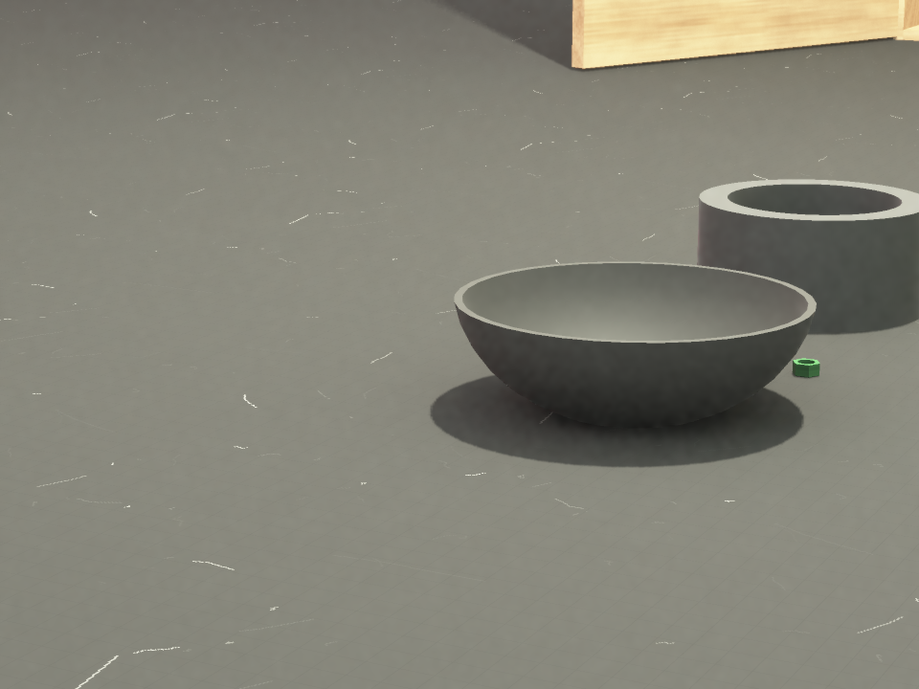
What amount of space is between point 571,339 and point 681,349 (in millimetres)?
37

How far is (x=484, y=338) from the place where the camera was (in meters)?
0.780

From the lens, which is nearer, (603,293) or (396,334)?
(603,293)

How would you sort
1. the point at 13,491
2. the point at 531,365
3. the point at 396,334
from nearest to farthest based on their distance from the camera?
the point at 13,491 < the point at 531,365 < the point at 396,334

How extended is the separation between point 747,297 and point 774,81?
91.1 cm

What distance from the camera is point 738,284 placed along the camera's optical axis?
85.4 centimetres

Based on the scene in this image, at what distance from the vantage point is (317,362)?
883mm

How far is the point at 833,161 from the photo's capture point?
136.2cm

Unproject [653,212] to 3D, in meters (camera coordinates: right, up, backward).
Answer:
(0.105, 0.071, -1.195)

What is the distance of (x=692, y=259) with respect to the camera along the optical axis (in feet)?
3.531

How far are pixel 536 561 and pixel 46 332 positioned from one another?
34.5 cm

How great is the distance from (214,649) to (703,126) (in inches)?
38.13

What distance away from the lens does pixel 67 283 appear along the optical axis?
1022mm

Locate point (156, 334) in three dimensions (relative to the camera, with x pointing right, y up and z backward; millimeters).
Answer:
(-127, 4, -927)

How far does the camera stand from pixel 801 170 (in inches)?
52.28

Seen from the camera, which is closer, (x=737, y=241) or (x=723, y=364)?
(x=723, y=364)

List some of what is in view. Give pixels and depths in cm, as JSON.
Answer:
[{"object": "bowl", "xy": [634, 313], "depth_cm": 86.9}]

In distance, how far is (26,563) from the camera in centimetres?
65.3
